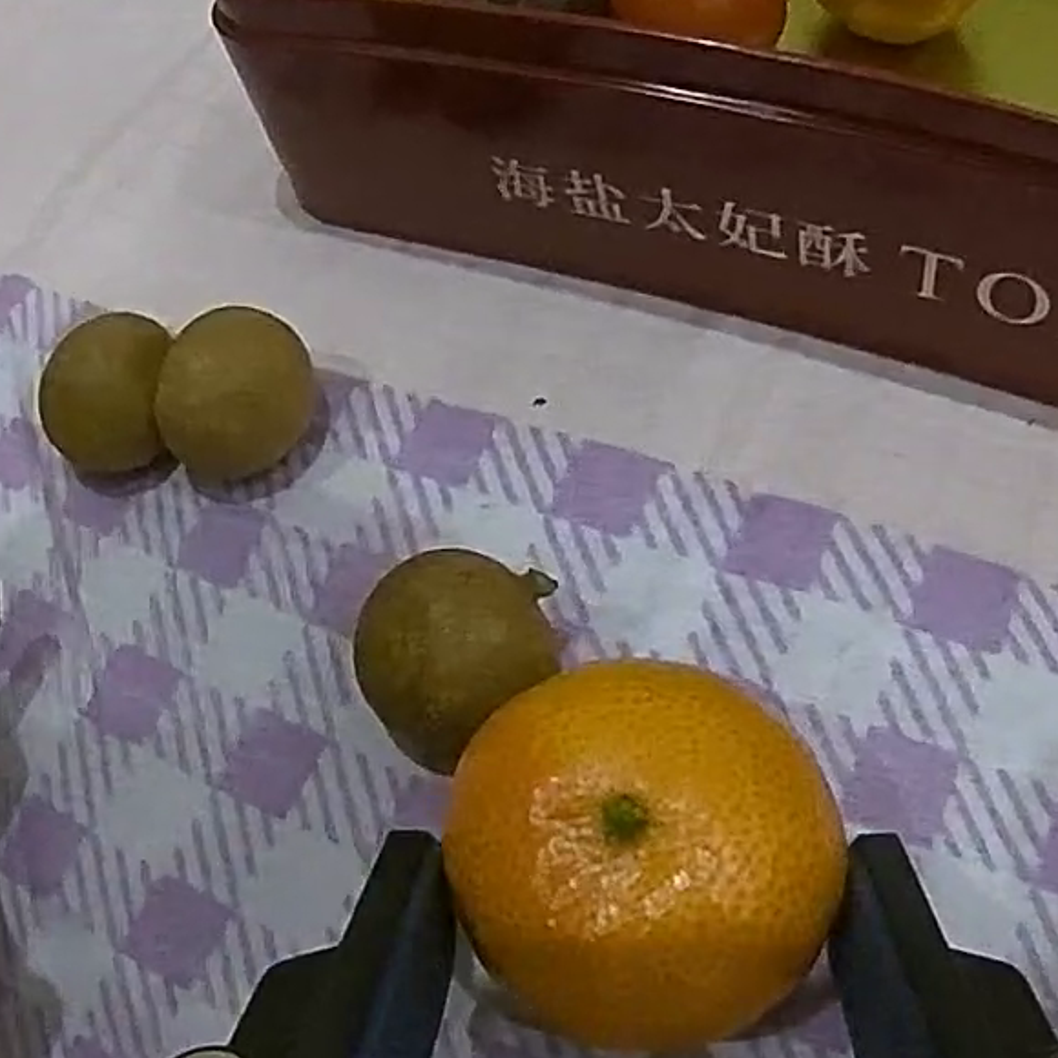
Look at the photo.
Using only one horizontal arrow key, which one, left or right, walks a crosshair from the longan at (453, 652) onto the orange at (641, 854)?
Answer:
right
With a horizontal ruler's zero at the left edge of the photo, which has the smaller reading, the orange at (641, 854) or the longan at (453, 652)?
Answer:
the longan
If a marble started at the toffee tin at (1011, 287) and rolled straight toward the right edge of the photo, would it cross the photo's centre line?
Answer:
no
To slide the toffee tin at (1011, 287) away from the centre of the photo, which side of it should I push, left or right?
Answer:
left
